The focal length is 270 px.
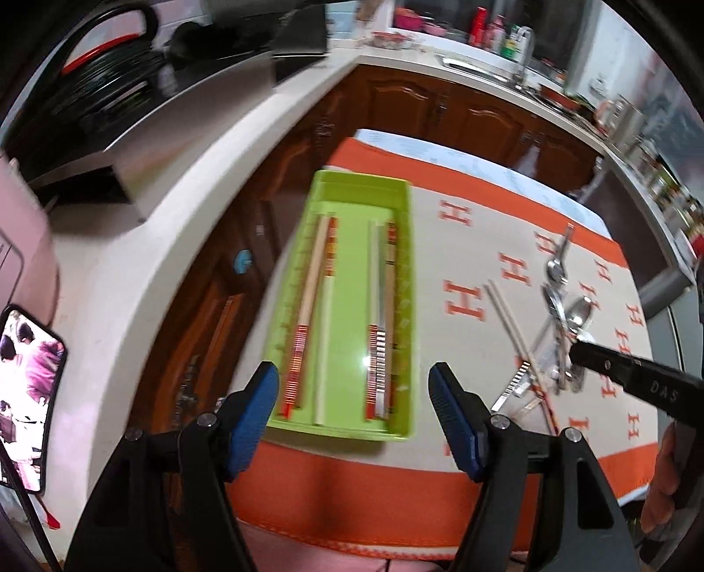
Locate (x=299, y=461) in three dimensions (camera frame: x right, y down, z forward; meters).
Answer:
(-0.045, 0.142, 0.202)

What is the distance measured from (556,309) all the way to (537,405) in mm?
137

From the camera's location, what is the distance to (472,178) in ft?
1.391

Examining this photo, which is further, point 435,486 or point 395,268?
point 395,268

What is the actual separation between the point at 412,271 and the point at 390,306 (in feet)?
0.147

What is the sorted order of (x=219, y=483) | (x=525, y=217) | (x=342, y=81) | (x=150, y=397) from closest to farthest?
(x=219, y=483), (x=150, y=397), (x=525, y=217), (x=342, y=81)

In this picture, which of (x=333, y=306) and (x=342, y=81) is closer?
(x=333, y=306)

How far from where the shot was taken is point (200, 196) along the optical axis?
22.0cm

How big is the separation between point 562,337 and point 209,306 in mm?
470

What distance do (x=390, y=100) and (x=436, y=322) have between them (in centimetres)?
93.3

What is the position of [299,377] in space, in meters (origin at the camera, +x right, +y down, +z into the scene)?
(-0.046, 0.072, 0.234)

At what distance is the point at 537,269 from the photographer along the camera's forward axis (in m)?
0.332

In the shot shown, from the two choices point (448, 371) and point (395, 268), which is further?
point (395, 268)

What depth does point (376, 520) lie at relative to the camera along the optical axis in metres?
0.178

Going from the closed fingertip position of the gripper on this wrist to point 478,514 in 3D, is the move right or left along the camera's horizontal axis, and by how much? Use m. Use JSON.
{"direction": "right", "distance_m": 0.029}

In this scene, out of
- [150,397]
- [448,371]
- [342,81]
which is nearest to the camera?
[448,371]

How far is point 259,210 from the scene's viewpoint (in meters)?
0.399

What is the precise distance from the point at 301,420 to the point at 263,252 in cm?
32.6

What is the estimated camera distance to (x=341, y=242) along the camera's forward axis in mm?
318

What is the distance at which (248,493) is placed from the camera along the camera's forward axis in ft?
0.595

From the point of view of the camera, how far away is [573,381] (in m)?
0.246

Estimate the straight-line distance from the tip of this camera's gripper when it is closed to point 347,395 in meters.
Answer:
0.115

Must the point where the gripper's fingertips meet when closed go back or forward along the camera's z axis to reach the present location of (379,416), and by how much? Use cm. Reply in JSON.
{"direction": "forward", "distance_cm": 9.1}

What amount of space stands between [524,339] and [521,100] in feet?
3.134

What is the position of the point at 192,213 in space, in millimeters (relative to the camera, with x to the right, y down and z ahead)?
(-146, -78, 209)

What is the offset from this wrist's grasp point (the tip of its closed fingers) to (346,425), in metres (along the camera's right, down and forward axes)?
(-0.004, 0.077, 0.089)

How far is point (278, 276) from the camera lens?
0.958 ft
